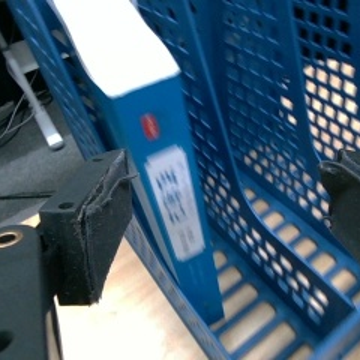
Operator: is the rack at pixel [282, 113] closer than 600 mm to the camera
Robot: Yes
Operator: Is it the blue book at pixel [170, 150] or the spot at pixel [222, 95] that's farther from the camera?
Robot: The spot at pixel [222, 95]
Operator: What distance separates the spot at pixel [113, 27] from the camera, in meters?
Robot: Around 0.160 m
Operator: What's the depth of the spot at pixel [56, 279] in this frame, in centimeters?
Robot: Around 7.6 cm
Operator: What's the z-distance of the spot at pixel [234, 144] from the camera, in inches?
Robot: Around 15.7 in
